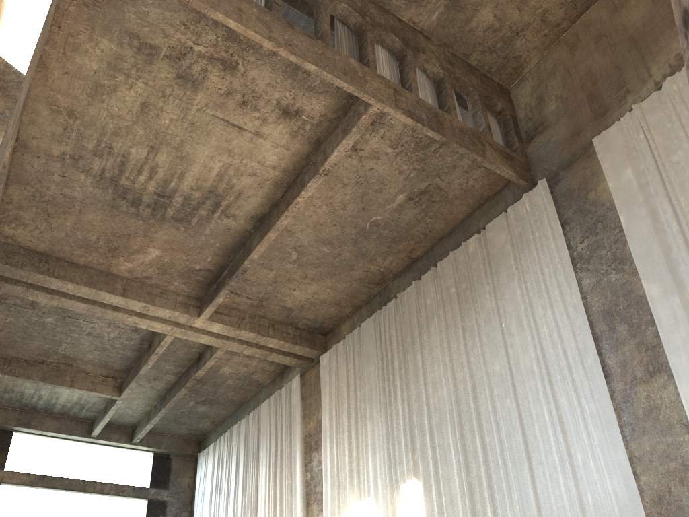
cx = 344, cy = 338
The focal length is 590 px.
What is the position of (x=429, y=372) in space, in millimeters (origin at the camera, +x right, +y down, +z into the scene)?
(1700, 681, 11812)

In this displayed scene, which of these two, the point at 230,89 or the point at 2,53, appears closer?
the point at 2,53

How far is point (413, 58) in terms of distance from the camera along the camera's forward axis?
34.1 ft

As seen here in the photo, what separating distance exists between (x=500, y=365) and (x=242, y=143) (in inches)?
235

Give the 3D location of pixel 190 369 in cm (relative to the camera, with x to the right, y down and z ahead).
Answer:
(-452, 90, 1738)

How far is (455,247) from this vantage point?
12419mm

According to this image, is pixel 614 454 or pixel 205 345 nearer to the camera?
pixel 614 454

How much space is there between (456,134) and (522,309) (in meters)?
3.19

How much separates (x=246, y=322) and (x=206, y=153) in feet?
17.4

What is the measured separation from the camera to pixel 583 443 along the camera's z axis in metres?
8.52

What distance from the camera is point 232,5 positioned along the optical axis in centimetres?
804

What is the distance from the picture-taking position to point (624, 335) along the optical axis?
858 cm

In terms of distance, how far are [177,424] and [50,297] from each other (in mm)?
9038

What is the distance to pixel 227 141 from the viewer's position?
34.0 feet

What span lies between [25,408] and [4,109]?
16735mm

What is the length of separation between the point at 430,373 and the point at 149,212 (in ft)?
21.2

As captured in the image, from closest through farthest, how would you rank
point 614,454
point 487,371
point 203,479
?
1. point 614,454
2. point 487,371
3. point 203,479

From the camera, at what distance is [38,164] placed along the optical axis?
10635mm

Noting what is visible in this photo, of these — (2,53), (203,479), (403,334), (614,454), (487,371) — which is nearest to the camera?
(2,53)

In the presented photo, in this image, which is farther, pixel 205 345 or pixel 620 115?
pixel 205 345

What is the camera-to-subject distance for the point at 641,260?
27.7 feet

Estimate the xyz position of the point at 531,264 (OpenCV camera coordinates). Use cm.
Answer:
(324, -127, 1022)

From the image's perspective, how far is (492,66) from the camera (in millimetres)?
11763
